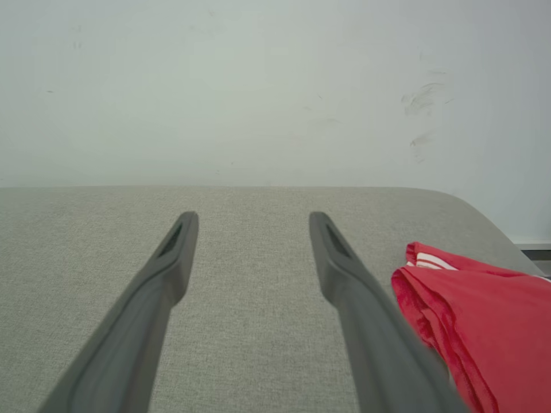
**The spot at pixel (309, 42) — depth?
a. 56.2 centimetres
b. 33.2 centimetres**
a

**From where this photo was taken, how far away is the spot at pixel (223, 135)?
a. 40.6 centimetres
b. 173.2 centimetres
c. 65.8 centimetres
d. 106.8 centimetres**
c

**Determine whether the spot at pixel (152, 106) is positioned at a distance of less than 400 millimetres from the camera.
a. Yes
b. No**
b

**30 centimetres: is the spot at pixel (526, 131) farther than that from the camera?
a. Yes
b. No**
a

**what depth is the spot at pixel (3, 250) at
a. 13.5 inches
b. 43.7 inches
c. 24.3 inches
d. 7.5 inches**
a

